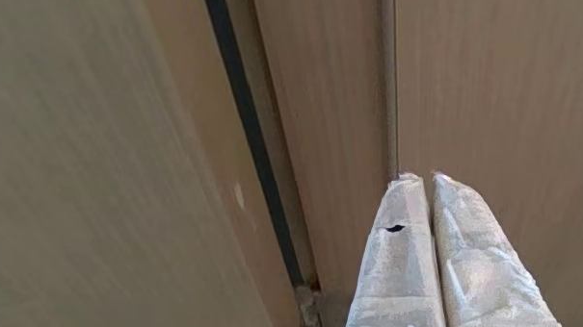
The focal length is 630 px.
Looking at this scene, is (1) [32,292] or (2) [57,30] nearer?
(2) [57,30]

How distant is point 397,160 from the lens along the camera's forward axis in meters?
0.343

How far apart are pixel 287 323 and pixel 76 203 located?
0.183 meters

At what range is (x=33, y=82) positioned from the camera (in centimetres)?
22.9

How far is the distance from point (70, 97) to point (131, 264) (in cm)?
11.1

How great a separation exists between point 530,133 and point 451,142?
4.1 centimetres

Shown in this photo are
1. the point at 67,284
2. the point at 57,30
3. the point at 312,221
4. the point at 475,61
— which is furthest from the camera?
the point at 312,221

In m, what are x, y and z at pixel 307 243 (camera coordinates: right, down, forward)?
(0.012, 0.055, 0.424)

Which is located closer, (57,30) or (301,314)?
(57,30)

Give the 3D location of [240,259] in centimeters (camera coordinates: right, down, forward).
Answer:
(-2.4, 4.7, 31.0)

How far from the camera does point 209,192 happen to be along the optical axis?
0.889 ft

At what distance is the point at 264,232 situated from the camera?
36.1cm

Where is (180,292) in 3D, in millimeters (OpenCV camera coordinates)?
(-57, 69, 337)

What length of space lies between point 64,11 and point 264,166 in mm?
162

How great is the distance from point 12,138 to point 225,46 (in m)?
0.093

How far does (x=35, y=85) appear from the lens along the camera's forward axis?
230 millimetres

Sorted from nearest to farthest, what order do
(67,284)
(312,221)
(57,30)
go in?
(57,30), (67,284), (312,221)

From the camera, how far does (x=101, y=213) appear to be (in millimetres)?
286

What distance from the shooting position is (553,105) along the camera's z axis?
0.299 m

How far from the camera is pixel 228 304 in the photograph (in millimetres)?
348

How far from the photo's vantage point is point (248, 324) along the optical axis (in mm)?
366

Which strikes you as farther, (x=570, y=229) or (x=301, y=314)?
(x=301, y=314)

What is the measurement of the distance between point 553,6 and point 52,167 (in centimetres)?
21.3
